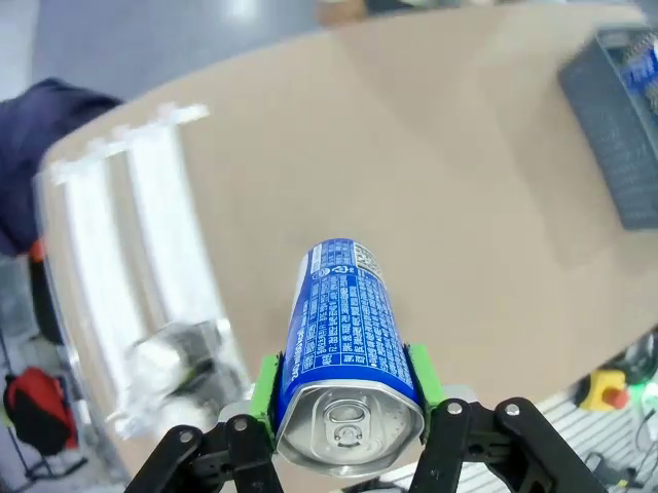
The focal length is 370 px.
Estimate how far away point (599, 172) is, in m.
0.45
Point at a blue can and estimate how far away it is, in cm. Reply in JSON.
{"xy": [348, 410], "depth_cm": 11.3}
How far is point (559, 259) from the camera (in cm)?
44.5
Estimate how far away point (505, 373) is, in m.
0.44
